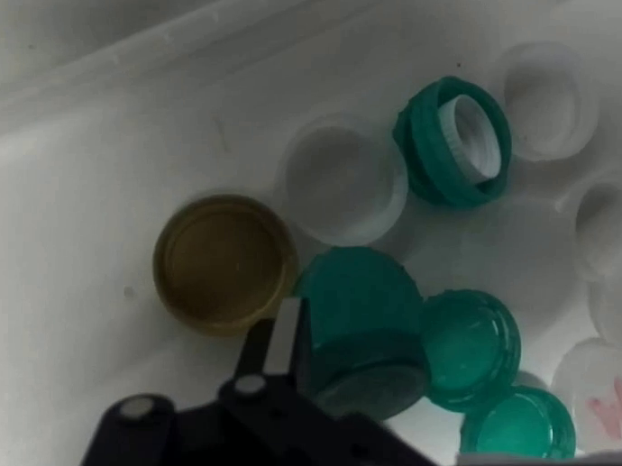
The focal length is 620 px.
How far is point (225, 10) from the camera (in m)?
0.18
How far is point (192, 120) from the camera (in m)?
0.18
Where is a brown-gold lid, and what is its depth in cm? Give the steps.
Location: (224, 266)
Opposite edges: (183, 323), (263, 205)
Span in the image = √((263 - 183)² + (323 - 205)²) = 143 px
Actual span ≈ 4.1 cm
Distance from the camera = focal length × actual span / span in the image = 620 × 4.1 / 143 = 17.8 cm
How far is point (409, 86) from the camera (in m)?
0.21
